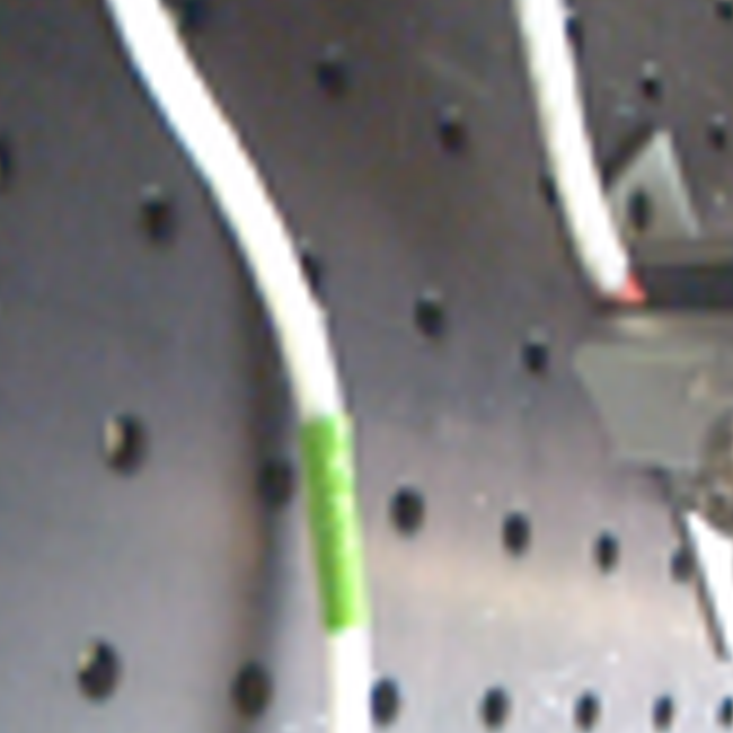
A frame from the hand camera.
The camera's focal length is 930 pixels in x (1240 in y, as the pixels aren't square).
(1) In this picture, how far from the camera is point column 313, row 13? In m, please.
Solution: 0.145 meters
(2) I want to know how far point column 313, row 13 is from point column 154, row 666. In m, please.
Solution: 0.080 meters
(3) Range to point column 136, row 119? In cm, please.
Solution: 13.0 centimeters
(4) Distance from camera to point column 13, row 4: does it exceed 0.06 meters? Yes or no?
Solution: yes
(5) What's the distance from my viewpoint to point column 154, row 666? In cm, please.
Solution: 13.0 centimeters
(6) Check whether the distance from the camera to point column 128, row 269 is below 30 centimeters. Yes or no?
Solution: yes
